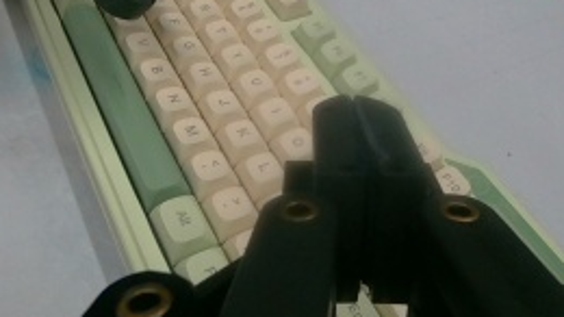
Reading the photo left to right like a line of English text, do you come to the keyboard @ x=194, y=83 before or after the photo's centre?
Before
Which vertical edge of the frame is not the closest one to the green space bar, right or left?
Right
Suppose the green space bar gets bumped leftward in the photo. Does that move it toward the centre?
No
